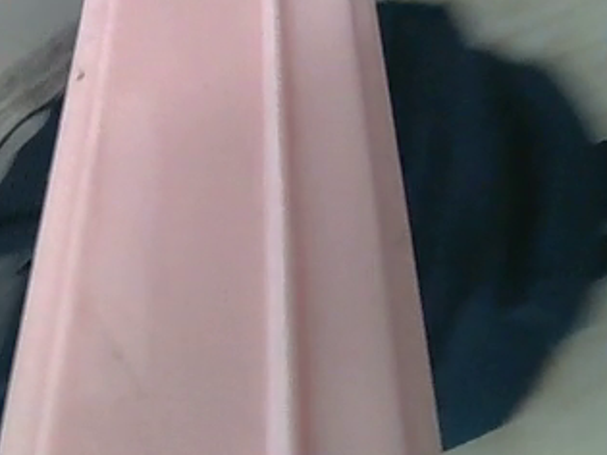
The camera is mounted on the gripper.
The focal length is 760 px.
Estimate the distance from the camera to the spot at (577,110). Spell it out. Thirty-six centimetres
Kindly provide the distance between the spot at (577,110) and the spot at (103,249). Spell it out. Thirty-four centimetres
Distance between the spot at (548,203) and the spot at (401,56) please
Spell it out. Twelve centimetres
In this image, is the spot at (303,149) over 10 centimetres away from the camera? No
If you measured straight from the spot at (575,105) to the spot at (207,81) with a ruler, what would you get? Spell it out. Thirty-three centimetres
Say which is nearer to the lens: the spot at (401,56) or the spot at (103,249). The spot at (103,249)
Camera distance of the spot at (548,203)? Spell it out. Thirty-three centimetres
